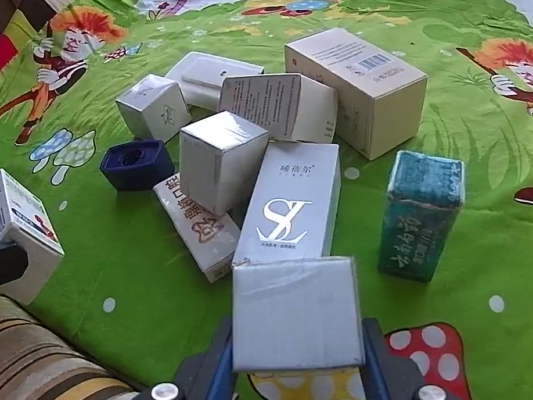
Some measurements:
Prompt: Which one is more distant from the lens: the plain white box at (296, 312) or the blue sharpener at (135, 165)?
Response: My answer is the blue sharpener.

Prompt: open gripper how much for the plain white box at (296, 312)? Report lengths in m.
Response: That'd be about 0.038 meters.

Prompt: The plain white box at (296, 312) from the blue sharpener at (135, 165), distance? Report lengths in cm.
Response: About 18.0 centimeters.

